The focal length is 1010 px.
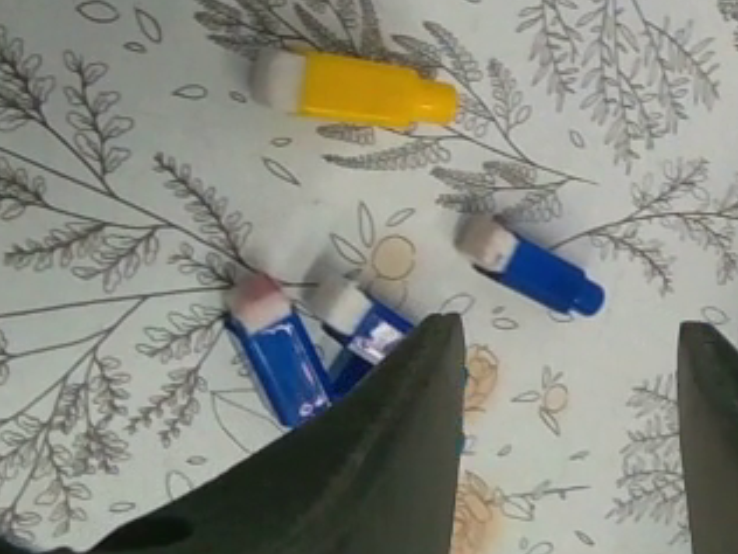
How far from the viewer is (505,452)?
0.848 ft

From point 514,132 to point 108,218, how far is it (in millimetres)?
90

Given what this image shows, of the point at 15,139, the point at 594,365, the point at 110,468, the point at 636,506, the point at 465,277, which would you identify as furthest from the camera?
the point at 636,506

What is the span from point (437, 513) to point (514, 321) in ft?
0.43

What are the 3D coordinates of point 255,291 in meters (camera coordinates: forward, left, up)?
(0.208, 0.021, -0.002)

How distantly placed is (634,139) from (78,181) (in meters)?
0.13

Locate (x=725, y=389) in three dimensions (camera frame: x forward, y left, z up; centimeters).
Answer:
(10.8, -4.0, -1.3)

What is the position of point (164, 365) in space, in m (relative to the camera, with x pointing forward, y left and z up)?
(0.215, 0.039, -0.017)

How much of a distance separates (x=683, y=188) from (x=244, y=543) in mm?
211

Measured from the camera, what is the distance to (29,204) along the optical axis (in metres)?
0.20

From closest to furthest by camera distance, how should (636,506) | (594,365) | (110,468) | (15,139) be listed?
(15,139), (110,468), (594,365), (636,506)

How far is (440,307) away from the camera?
0.24 m

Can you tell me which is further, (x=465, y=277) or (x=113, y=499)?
(x=465, y=277)

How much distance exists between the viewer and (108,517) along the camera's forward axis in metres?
0.22

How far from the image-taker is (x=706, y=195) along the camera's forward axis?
26.4cm

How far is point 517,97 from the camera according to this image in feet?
0.76

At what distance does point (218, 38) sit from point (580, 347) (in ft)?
0.40

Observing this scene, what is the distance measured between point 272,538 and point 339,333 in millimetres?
144

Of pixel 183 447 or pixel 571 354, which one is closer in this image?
pixel 183 447

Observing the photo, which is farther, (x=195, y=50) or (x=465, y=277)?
(x=465, y=277)

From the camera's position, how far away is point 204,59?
7.89 inches

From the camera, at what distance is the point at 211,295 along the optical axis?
0.704 feet

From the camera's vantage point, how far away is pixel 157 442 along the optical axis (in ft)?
0.72
